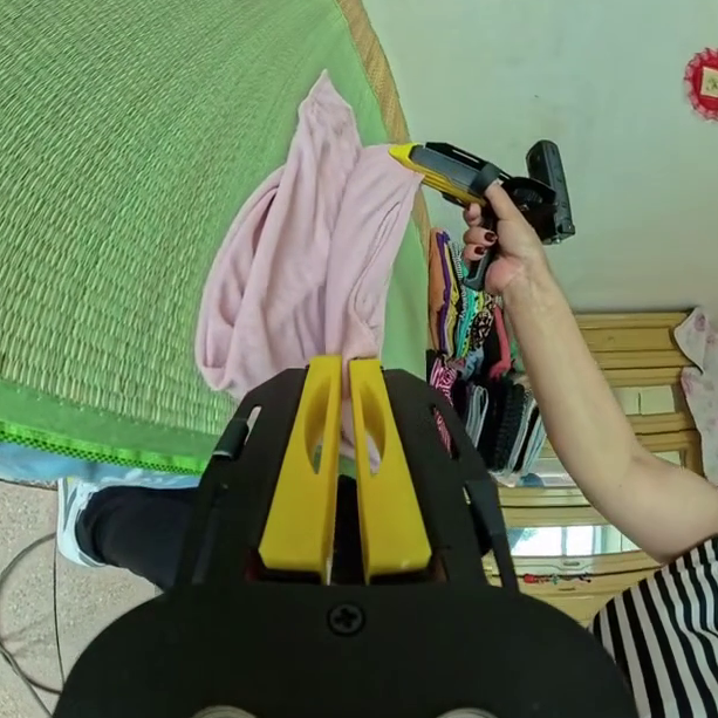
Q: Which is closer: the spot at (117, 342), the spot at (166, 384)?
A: spot at (117, 342)
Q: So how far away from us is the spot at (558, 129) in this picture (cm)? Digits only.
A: 76.5
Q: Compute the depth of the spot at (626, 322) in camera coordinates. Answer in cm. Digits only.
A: 153.6
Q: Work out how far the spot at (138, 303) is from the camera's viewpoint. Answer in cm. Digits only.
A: 12.9
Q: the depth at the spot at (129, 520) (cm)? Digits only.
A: 31.6
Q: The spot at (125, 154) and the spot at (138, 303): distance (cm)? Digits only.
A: 7.6
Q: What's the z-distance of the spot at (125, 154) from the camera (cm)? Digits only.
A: 11.6
